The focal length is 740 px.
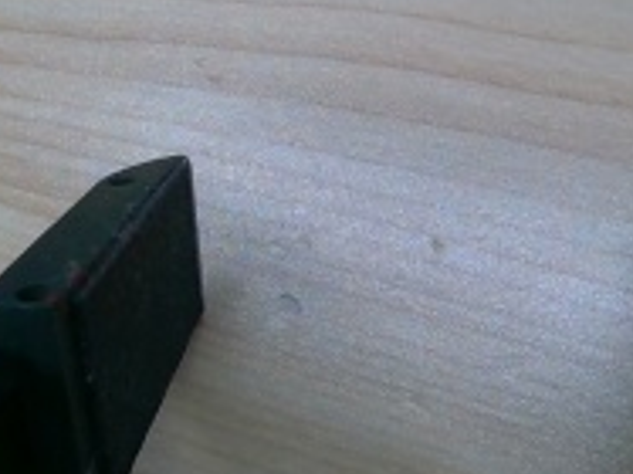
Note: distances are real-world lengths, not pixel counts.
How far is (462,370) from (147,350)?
44 mm

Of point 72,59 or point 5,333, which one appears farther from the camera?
point 72,59

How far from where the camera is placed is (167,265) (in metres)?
0.086

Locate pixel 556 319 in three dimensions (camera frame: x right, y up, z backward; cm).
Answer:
(3.5, -1.2, -10.4)

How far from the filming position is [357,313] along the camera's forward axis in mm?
107

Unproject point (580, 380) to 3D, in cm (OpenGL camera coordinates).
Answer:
(3.7, -2.0, -10.1)

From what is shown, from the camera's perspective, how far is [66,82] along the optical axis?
0.128 m

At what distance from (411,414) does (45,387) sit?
0.167 ft

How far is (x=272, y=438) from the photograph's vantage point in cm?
10.1

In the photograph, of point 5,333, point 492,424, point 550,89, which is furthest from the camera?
point 550,89

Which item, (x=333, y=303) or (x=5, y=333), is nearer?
(x=5, y=333)

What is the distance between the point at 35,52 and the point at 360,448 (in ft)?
0.285

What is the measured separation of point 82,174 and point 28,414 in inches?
2.34

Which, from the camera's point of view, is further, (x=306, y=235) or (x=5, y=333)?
(x=306, y=235)

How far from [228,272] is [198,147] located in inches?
0.89

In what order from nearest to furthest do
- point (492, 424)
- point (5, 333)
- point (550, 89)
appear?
1. point (5, 333)
2. point (492, 424)
3. point (550, 89)

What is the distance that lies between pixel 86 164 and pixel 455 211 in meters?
0.059

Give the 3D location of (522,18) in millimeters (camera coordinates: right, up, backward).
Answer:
(37, 39, -126)

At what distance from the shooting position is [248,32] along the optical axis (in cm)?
12.9

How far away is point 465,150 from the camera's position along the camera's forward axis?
116 mm

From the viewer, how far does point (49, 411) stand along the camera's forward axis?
0.221ft

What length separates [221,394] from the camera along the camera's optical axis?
10.5cm

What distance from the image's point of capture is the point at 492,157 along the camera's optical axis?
4.54 inches
